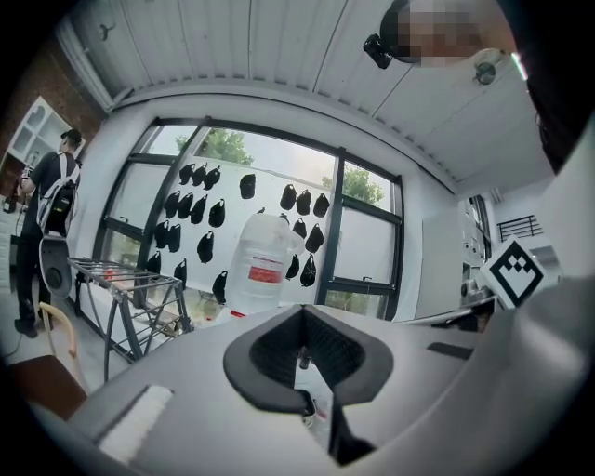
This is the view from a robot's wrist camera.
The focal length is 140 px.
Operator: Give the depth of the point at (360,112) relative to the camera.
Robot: Estimated at 113.8cm.
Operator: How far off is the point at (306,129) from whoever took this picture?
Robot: It's roughly 129.2cm from the lens.
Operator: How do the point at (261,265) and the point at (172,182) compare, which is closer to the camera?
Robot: The point at (261,265).
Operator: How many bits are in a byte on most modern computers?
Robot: Eight bits
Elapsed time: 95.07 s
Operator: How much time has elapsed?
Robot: 95.07 s
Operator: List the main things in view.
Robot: Plastic bottle, gripper, metal frame, windows, hanging black items, people, patterned marker
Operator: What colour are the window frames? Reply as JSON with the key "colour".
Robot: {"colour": "black"}
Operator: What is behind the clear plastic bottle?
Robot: A white panel with black items hanging
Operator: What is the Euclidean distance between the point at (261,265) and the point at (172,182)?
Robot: About 131.8cm.
